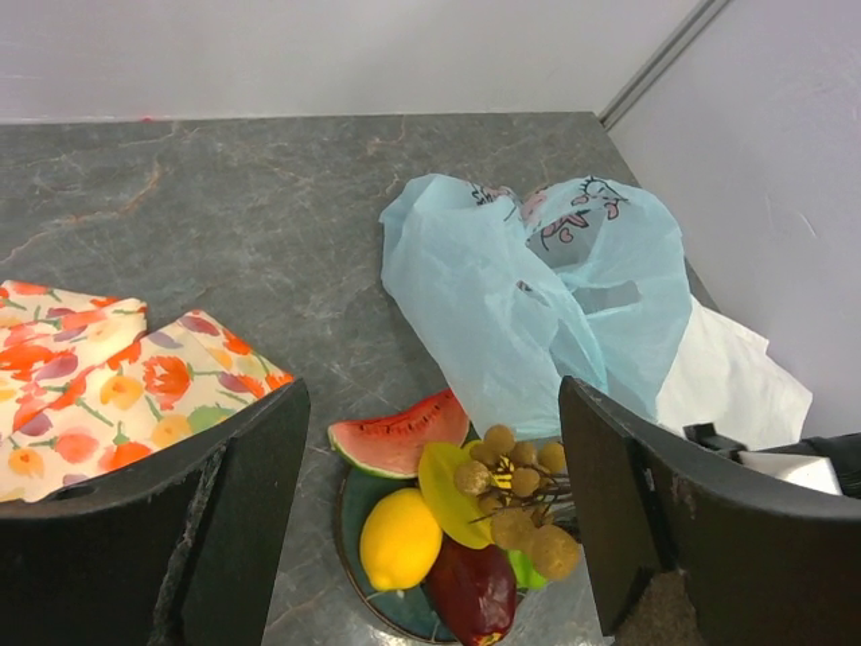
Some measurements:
**Question:** Tell me the width of the plastic bag in the real world.
(A) 22 inches
(B) 12 inches
**Answer:** B

**Question:** Is the lemon at [401, 534] more than 6.2 inches wide, edge to edge?
(A) Yes
(B) No
**Answer:** B

**Question:** Any idea how far the watermelon slice at [384, 444] is from the white cloth at [724, 382]?
(A) 36 inches
(B) 8 inches
(C) 13 inches
(D) 22 inches
**Answer:** D

